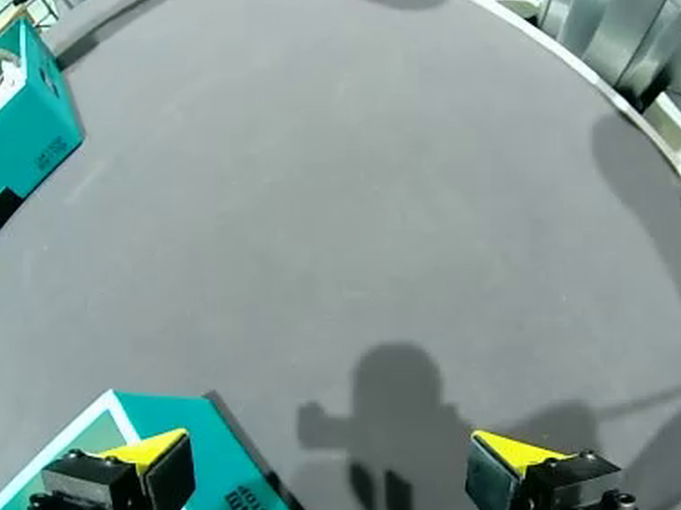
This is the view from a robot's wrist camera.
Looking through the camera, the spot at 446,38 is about 0.45 meters away.
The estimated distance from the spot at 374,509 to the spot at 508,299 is 0.22 meters.
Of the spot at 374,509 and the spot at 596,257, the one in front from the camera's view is the spot at 374,509.
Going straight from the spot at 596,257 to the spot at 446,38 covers 0.34 meters.
